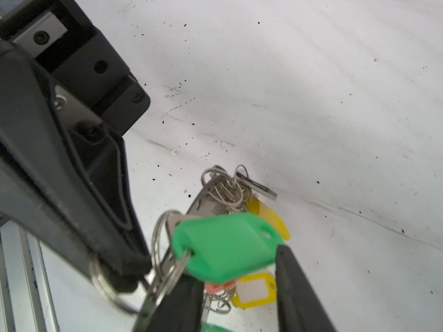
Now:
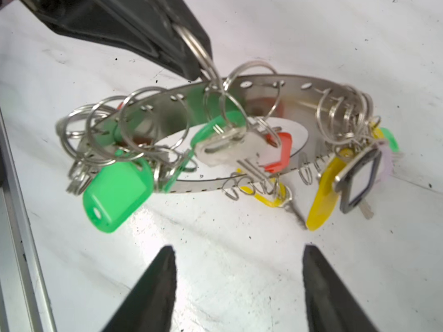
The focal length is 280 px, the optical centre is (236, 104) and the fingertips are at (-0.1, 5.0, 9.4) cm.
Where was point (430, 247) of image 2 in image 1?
[402, 287]
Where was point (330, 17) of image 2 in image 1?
[320, 71]
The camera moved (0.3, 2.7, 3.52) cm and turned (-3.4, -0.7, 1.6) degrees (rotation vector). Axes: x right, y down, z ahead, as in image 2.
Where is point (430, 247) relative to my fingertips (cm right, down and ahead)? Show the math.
Same point in image 1: (402, 287)
Lens distortion: small
Corrected for the turn = (402, 287) rotated by (3.4, 0.7, -1.6) degrees = (405, 261)
Disparity in x = 405 − 430 = -25 px
Pixels from centre = 405 − 236 = 169 px
Depth = (focal length × move right − pixels from centre × move ahead) ÷ disparity = (280 × 0.3 − 169 × 3.52) ÷ (-25) = (84 − 594.88) ÷ (-25) = -510.88 ÷ (-25) = 20.4 cm
Right of the camera ≈ 14.3 cm
Down from the camera ≈ 9.8 cm
Offset = (right, down, depth) − fingertips = (14.3, 9.8, 20.4) − (-0.1, 5.0, 9.4) = (14.4, 4.8, 11.0) cm
Between the fingers? no
